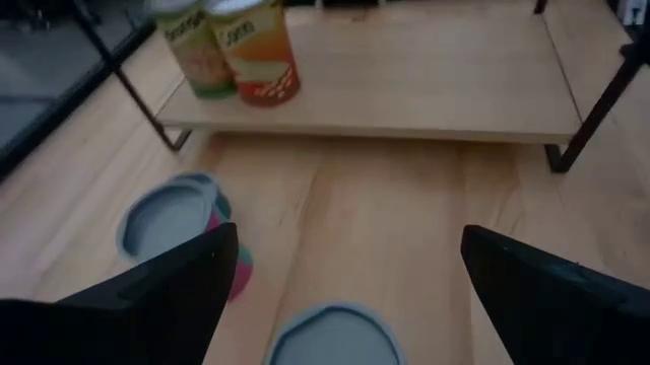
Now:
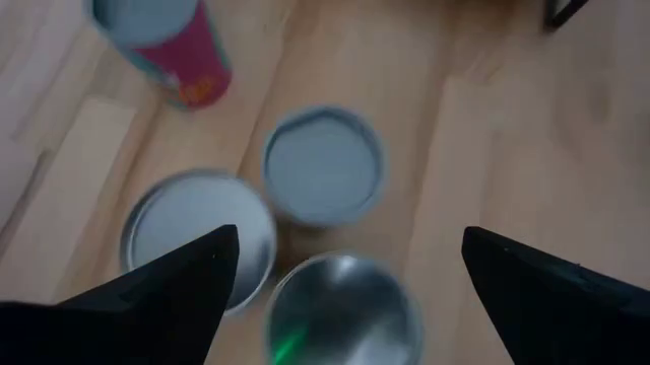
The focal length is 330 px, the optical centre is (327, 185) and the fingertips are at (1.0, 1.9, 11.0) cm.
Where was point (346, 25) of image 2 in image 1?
[357, 205]
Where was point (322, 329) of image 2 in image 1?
out of view
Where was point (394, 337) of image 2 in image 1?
out of view
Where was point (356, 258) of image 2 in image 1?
out of view
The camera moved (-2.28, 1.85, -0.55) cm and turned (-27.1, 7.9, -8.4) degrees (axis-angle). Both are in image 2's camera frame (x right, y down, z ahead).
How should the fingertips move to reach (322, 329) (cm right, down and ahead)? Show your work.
Same point in image 1: out of view, so can't triangulate
Estimated depth ≈ 14.2 cm
Right of the camera = (x - centre x) × depth / focal length = (322 - 327) × 14.2 / 330 = -0.2 cm
Down from the camera = (y - centre y) × depth / focal length = (329 - 185) × 14.2 / 330 = 6.2 cm
Offset = (right, down, depth) - fingertips = (-0.2, 6.2, 14.2) - (1.0, 1.9, 11.0) = (-1.2, 4.3, 3.2) cm
Would closing now pinch that exact spot? no
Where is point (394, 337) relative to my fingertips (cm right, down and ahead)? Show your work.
Same point in image 1: out of view, so can't triangulate
Estimated depth ≈ 14.1 cm
Right of the camera = (x - centre x) × depth / focal length = (394 - 327) × 14.1 / 330 = 2.9 cm
Down from the camera = (y - centre y) × depth / focal length = (337 - 185) × 14.1 / 330 = 6.5 cm
Offset = (right, down, depth) - fingertips = (2.9, 6.5, 14.1) - (1.0, 1.9, 11.0) = (1.9, 4.6, 3.1) cm
Would closing now pinch that exact spot? no
